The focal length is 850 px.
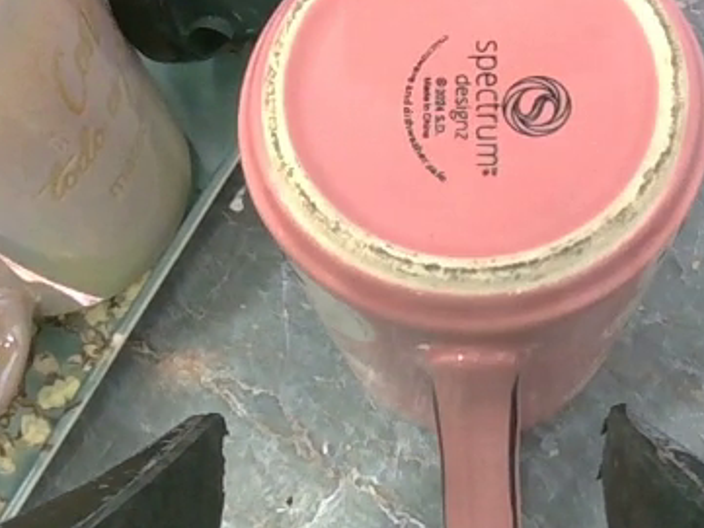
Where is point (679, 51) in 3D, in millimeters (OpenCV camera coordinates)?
(57, -37, 144)

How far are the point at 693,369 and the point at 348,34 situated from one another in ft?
0.488

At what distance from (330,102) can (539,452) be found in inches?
5.20

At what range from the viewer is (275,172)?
148 mm

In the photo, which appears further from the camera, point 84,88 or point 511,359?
point 84,88

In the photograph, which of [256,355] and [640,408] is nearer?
[640,408]

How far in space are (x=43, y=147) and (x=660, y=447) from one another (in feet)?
0.479

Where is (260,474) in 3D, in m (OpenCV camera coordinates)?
(-0.026, 0.062, 0.247)

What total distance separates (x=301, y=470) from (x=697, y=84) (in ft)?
0.511

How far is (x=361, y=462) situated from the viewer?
244 millimetres

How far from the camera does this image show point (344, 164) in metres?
0.147

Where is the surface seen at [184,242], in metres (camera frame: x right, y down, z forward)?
(-0.049, -0.006, 0.258)

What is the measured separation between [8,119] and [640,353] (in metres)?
0.177

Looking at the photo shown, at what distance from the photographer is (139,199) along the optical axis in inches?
9.38

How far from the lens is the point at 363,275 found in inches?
5.52

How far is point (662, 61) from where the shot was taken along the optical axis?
0.144 meters

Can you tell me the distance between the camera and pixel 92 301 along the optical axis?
259 millimetres

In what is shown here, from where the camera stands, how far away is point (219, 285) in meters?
0.270

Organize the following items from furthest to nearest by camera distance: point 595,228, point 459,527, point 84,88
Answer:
1. point 84,88
2. point 459,527
3. point 595,228

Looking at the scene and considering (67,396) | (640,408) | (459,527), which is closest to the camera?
(459,527)

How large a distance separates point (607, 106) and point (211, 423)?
0.283 feet

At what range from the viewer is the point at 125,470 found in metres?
0.115

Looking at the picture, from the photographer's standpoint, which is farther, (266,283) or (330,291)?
(266,283)
